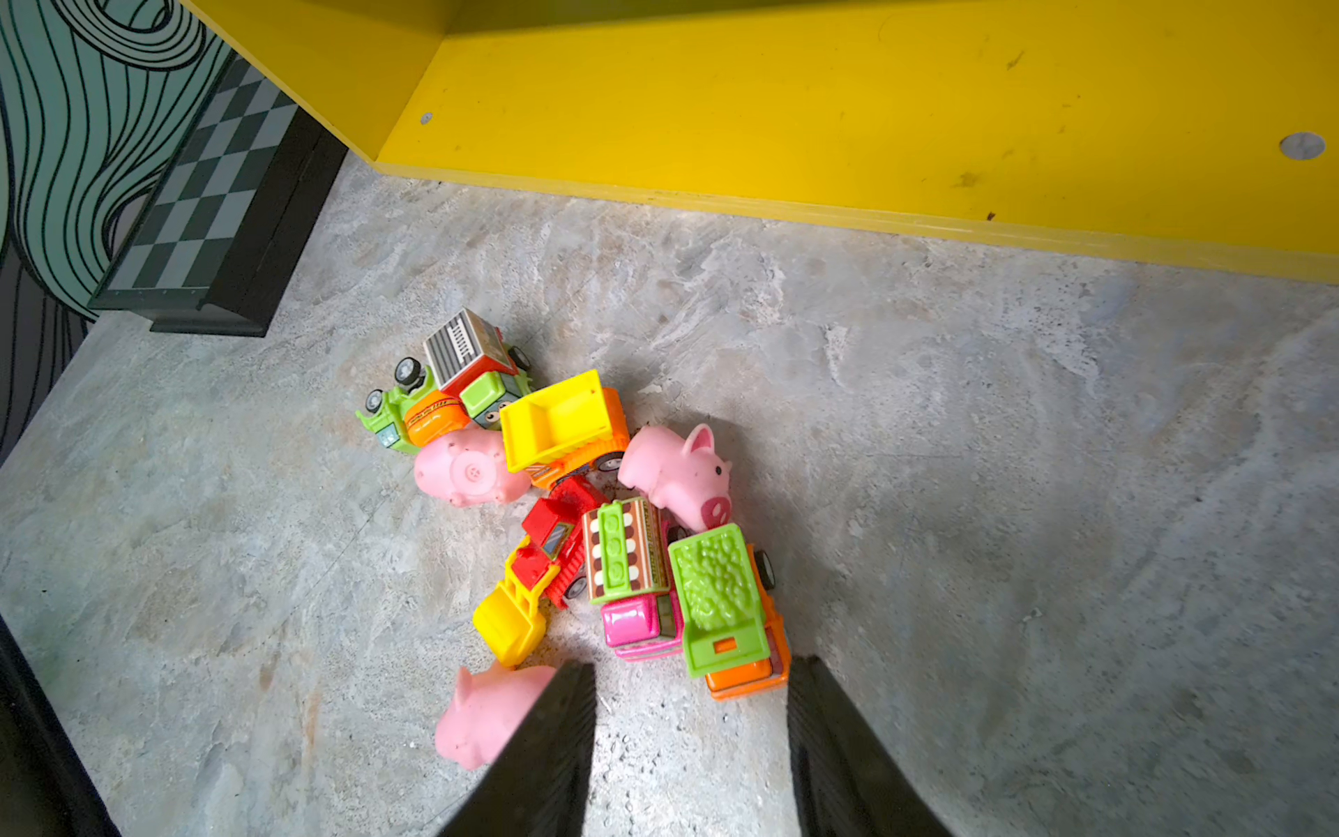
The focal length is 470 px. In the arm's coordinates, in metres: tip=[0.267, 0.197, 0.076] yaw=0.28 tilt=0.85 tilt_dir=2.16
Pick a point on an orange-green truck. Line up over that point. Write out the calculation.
Orange-green truck: pixel (725, 609)
Going straight down, the gripper lands at: (734, 654)
Offset right in the image ≈ -0.003 m
Offset up in the image ≈ 0.010 m
Image right, in the arm's axes = (cos(yaw), sin(yaw)) = (cos(0.28), sin(0.28)) = (0.961, 0.276)
Image up, in the arm's axes = (-sin(yaw), cos(yaw)) = (-0.276, 0.961)
Move = offset right × image right + offset up × image up = -0.003 × (0.961, 0.276) + 0.010 × (-0.276, 0.961) = (-0.006, 0.009) m
Goal = tip + move = (0.267, 0.197) + (-0.006, 0.009) = (0.261, 0.206) m
Distance to move = √((-0.006)² + 0.009²) = 0.011 m
Lined up before the move (within 0.02 m)? 0.011 < 0.02, so yes
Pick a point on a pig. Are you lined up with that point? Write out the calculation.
Pig: pixel (485, 710)
Going straight down, the gripper lands at: (734, 654)
Offset right in the image ≈ -0.087 m
Offset up in the image ≈ -0.021 m
Image right, in the arm's axes = (cos(yaw), sin(yaw)) = (cos(0.28), sin(0.28)) = (0.961, 0.276)
Image up, in the arm's axes = (-sin(yaw), cos(yaw)) = (-0.276, 0.961)
Move = offset right × image right + offset up × image up = -0.087 × (0.961, 0.276) + (-0.021) × (-0.276, 0.961) = (-0.078, -0.044) m
Goal = tip + move = (0.267, 0.197) + (-0.078, -0.044) = (0.189, 0.153) m
Distance to move = √((-0.078)² + (-0.044)²) = 0.090 m
Lined up (within 0.02 m)? 0.090 ≥ 0.02, so no
